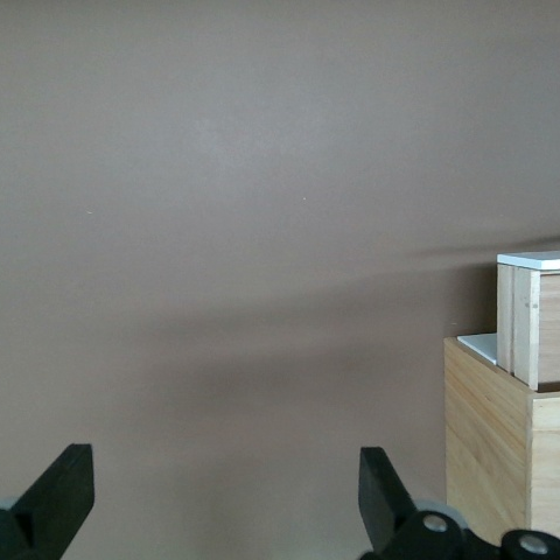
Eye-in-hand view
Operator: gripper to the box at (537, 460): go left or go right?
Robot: right
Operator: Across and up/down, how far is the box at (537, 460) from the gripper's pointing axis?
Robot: 275 millimeters to the right / 126 millimeters down
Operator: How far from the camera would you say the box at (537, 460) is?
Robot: 424 millimeters
